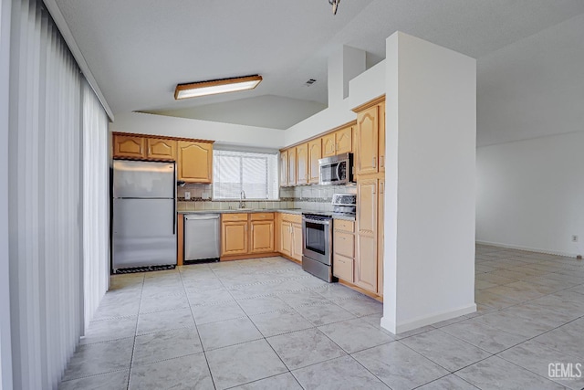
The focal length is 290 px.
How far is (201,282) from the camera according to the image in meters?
3.87

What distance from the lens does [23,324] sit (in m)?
1.42

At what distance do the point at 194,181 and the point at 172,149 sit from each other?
25.4 inches

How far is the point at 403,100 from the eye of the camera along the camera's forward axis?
2.50 m

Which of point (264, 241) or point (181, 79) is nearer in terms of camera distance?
point (181, 79)

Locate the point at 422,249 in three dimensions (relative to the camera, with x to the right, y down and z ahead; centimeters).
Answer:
(117, 49, 260)

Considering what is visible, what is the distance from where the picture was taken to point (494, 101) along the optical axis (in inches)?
214

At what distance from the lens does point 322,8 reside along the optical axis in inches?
108

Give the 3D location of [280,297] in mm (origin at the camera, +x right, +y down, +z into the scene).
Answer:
(-132, 1179, 3330)

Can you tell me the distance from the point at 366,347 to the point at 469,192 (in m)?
1.84

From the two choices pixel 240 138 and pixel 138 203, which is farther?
pixel 240 138

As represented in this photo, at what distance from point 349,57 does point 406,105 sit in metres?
2.03

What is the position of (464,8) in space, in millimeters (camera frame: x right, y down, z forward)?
(1838, -1979, 3068)

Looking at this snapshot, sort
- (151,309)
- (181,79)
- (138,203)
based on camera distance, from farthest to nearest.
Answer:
(138,203), (181,79), (151,309)

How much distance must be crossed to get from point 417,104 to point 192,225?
3839 mm

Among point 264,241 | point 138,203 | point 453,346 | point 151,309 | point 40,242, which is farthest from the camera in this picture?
point 264,241

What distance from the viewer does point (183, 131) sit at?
4992 millimetres

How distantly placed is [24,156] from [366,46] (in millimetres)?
4058

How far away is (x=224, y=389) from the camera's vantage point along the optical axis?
172 cm

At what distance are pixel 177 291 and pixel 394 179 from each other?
2.81 metres

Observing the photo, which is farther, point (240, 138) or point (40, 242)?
point (240, 138)

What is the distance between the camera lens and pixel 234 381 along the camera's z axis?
180 centimetres

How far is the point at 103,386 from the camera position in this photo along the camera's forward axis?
5.78 feet
